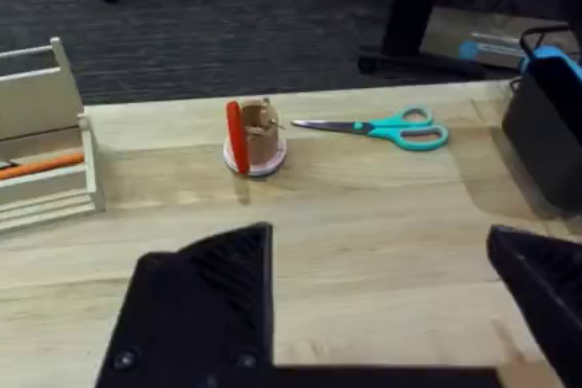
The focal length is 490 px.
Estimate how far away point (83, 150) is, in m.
0.624
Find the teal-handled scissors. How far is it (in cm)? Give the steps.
Pixel: (408, 123)
Edge pixels: (315, 129), (446, 129)
Apparent size = 446 - 315 = 131 px
Real size: about 17.7 cm
Distance = focal length * real size / apparent size = 490 * 17.7 / 131 = 66.2 cm
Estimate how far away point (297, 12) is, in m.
2.255
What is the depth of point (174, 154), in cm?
63.6
